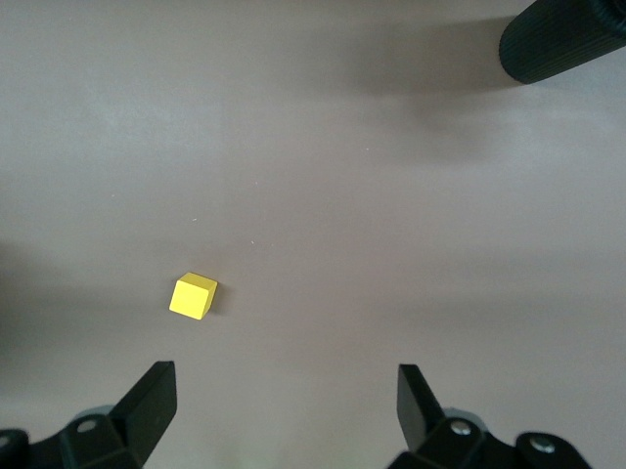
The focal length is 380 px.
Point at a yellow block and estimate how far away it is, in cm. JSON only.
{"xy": [192, 295], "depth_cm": 55.4}
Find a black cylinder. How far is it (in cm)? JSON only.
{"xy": [562, 40], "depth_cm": 40.6}
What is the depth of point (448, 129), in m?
0.557
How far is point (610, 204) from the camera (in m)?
0.573
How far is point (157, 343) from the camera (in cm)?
62.2
